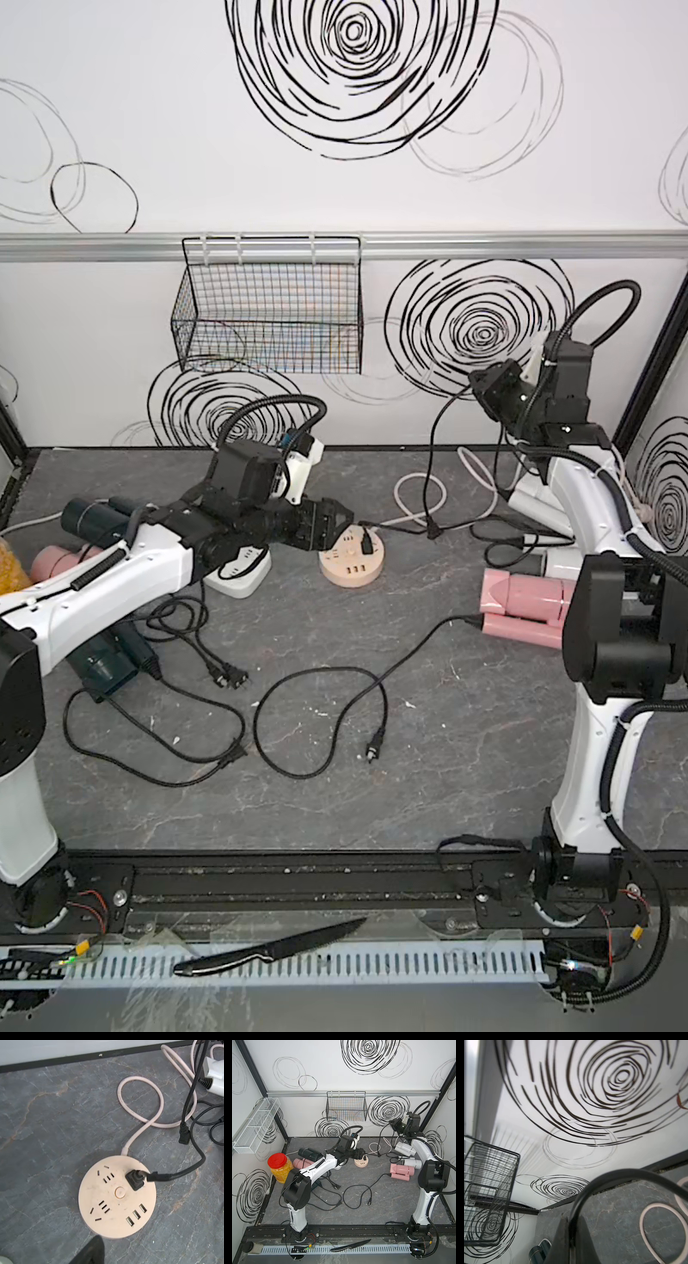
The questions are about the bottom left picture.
The distance of the point at (40, 1177) from the round beige socket hub at (118, 1199) is about 4.6 in.
The camera sees the point at (82, 1113) at a depth of 13.7 in.
In this image, the depth of the round beige socket hub at (118, 1199) is roughly 10.6 in.
From the viewpoint of this photo, the point at (196, 1104) is 14.5 in away.
The distance between the lens and the point at (2, 1186) is 11.7 in.
From the camera's viewpoint, the farther of the point at (160, 1062) and the point at (28, 1103) is the point at (160, 1062).
The distance from the camera to the point at (40, 1177) is 11.9 in.
